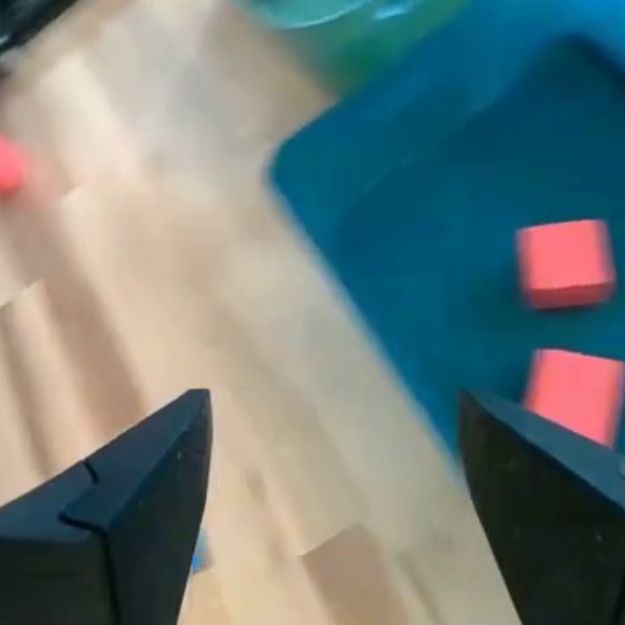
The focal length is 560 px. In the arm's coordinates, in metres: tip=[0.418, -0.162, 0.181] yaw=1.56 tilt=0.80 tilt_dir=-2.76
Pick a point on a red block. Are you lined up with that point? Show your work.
Red block: at (575, 389)
Going straight down, the gripper lands at: (448, 480)
Offset right in the picture ≈ 0.058 m
Offset up in the picture ≈ 0.032 m
Picture right, in the arm's axes = (cos(yaw), sin(yaw)) = (cos(1.56), sin(1.56)) = (0.011, 1.000)
Picture up, in the arm's axes = (-sin(yaw), cos(yaw)) = (-1.000, 0.011)
Move = offset right * picture right + offset up * picture up = 0.058 * (0.011, 1.000) + 0.032 * (-1.000, 0.011) = (-0.031, 0.058) m
Goal = tip + move = (0.418, -0.162) + (-0.031, 0.058) = (0.387, -0.104) m
Distance to move = sqrt((-0.031)^2 + 0.058^2) = 0.066 m
Lined up (within 0.02 m)? 0.066 >= 0.02, so no
